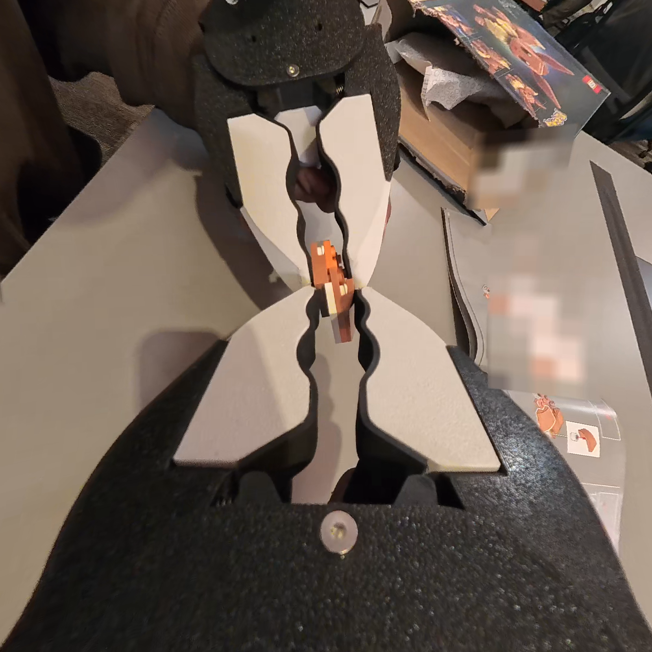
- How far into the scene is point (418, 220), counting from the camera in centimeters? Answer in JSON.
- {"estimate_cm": 31.9}
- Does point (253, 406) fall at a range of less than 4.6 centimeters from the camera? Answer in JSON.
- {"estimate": false}
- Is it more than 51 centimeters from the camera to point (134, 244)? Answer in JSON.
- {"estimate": false}
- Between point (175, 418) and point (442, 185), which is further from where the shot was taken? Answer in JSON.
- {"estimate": "point (442, 185)"}
